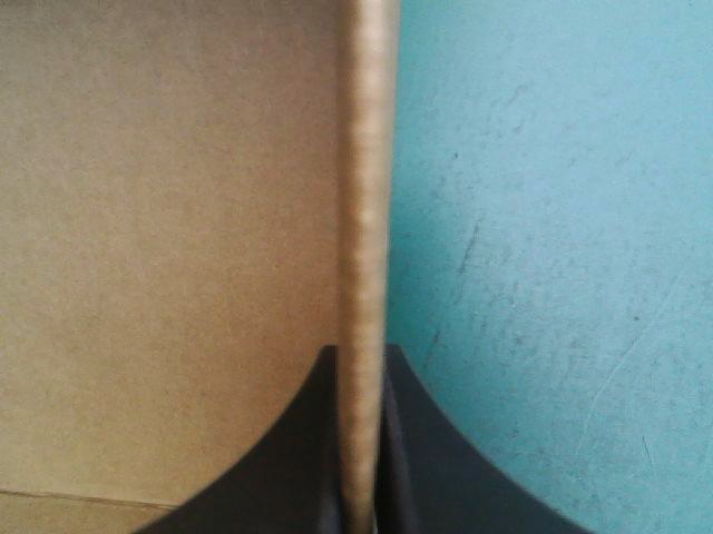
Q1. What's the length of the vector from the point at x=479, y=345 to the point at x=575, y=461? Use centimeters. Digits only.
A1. 6.3

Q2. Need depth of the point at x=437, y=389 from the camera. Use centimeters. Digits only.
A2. 26.1

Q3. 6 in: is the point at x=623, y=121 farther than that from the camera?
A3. Yes.

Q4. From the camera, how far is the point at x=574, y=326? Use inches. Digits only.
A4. 10.0

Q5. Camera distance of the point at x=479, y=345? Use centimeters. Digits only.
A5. 26.0

